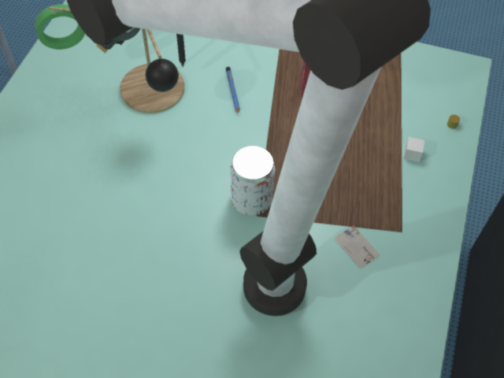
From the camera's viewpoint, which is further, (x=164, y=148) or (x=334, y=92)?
(x=164, y=148)

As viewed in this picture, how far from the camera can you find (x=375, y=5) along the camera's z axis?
25.42 inches

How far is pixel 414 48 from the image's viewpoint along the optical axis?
5.640 ft

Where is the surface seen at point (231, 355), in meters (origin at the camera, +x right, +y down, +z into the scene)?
(-0.039, 0.310, 1.265)

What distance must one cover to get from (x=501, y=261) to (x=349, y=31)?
146.2cm

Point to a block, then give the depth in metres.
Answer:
(413, 149), 1.496 metres

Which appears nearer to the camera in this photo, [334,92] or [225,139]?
[334,92]

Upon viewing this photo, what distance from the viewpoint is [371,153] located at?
1532 mm

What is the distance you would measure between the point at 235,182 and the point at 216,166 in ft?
0.537

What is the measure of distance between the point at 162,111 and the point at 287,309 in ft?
1.889

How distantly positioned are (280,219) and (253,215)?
1.290ft

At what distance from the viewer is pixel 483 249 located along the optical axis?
220.6 centimetres

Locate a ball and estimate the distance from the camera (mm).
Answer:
(161, 75), 1367 mm

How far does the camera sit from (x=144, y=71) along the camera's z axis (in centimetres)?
164.0

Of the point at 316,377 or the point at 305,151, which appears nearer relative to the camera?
the point at 305,151

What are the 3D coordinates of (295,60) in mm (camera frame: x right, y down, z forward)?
(109, -320, 1688)

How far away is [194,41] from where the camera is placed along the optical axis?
1.719 m

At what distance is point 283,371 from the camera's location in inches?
49.20

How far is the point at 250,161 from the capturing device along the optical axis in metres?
1.346
